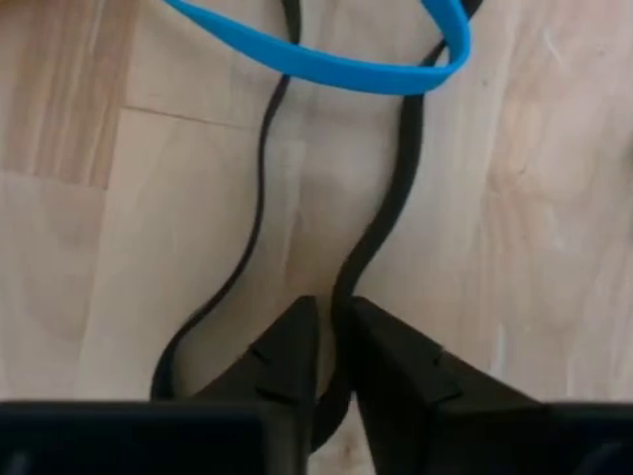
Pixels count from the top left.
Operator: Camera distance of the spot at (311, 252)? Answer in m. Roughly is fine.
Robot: About 0.10 m.
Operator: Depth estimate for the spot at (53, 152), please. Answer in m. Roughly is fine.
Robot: About 0.09 m.
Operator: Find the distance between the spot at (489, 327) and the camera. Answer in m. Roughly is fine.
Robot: About 0.11 m.
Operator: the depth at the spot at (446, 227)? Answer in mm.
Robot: About 105 mm.
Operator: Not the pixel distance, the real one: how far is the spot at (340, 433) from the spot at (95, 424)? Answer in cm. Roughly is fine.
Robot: About 8 cm.
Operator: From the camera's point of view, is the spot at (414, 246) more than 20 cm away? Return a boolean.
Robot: False
